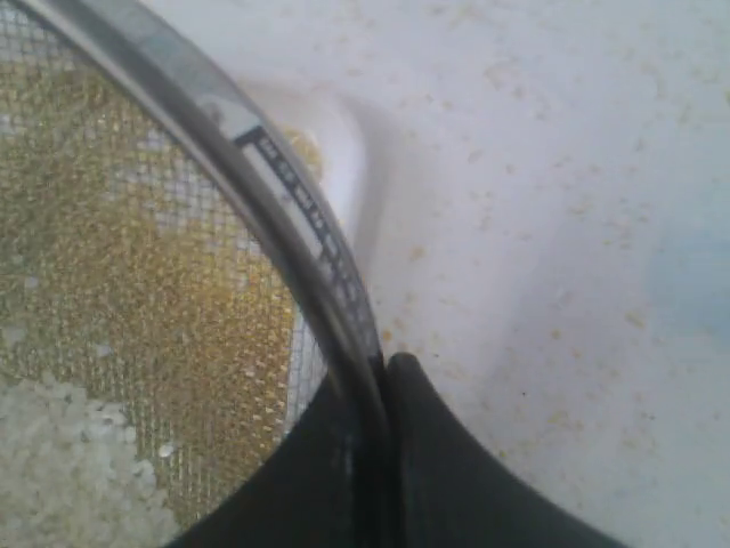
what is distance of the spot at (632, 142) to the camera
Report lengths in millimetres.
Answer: 192
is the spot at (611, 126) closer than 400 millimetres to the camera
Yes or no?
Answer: Yes
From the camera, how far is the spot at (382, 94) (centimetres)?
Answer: 19.2
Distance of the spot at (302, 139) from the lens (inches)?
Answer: 7.5
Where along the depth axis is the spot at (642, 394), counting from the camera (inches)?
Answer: 7.9
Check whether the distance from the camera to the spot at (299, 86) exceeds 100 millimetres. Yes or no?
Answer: Yes
